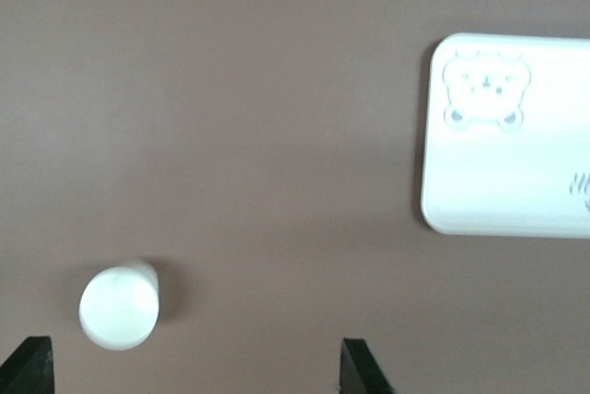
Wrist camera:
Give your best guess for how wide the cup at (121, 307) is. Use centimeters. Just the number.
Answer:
8
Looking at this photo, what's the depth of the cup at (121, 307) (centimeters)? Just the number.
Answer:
49
